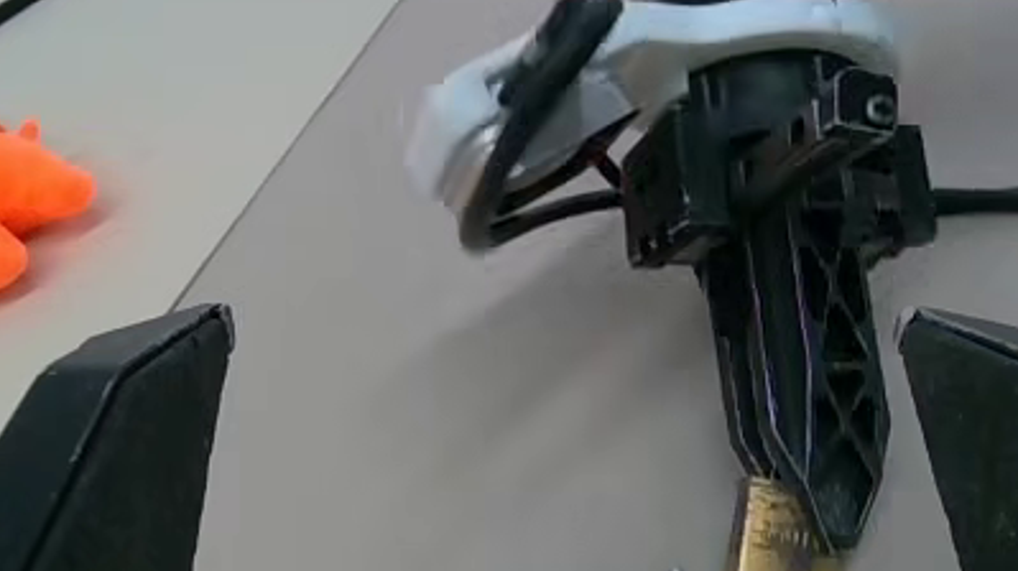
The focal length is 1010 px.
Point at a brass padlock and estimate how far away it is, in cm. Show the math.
Position in the image: (776, 556)
Opposite edges: (735, 529), (822, 548)
Span in pixels = √((822 − 735)² + (548 − 529)²) = 89 px
True span ≈ 1.9 cm
Distance from the camera = focal length × true span ÷ span in pixels = 1010 × 1.9 ÷ 89 = 21.6 cm
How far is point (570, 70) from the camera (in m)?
0.22
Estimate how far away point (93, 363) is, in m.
0.08
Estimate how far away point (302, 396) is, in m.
0.31
